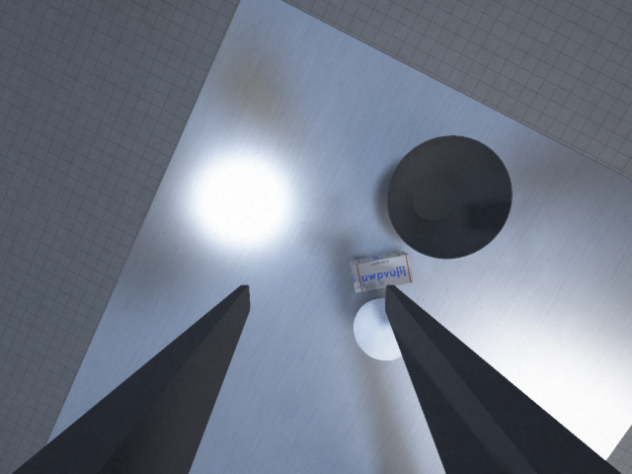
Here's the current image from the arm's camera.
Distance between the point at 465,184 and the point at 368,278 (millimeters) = 153 mm
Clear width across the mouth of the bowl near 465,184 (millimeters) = 123 mm
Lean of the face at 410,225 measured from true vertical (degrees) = 43°
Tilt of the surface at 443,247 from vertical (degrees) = 37°
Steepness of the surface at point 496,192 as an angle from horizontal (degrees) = 54°
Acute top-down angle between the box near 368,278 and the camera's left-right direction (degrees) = 11°
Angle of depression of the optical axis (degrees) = 83°
